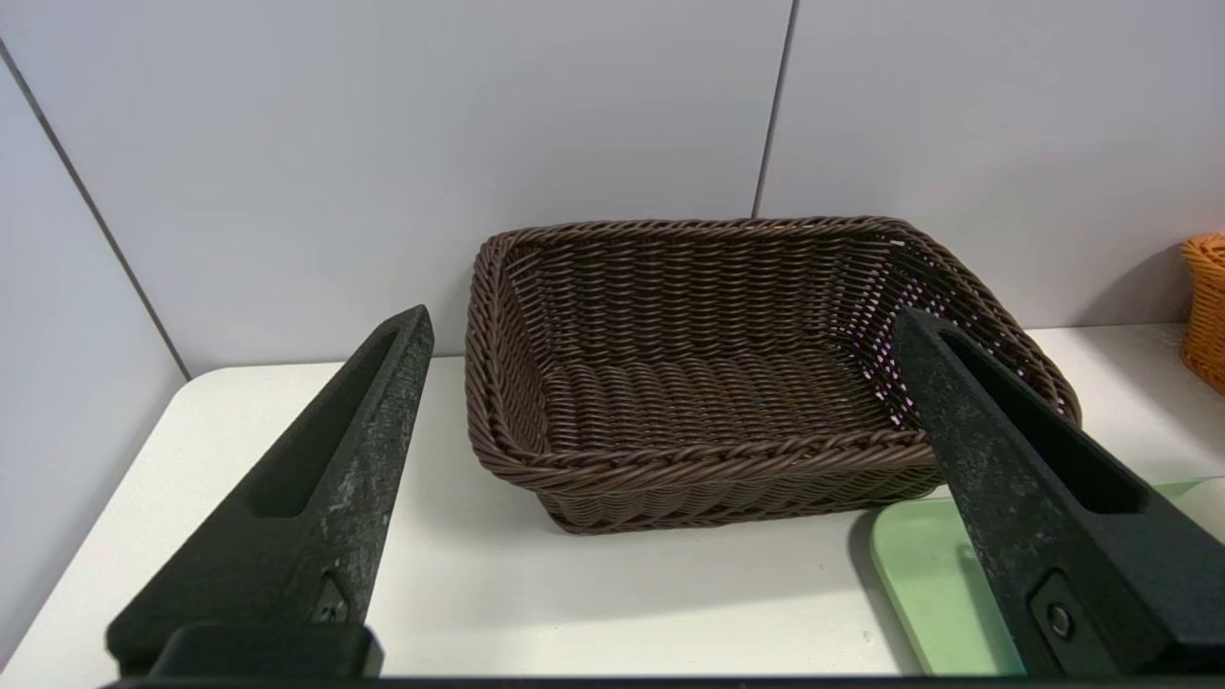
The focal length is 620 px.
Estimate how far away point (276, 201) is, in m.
0.381
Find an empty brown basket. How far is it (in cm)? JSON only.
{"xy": [708, 460], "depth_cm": 27.0}
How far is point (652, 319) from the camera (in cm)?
43.3
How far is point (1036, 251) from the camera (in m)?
0.462
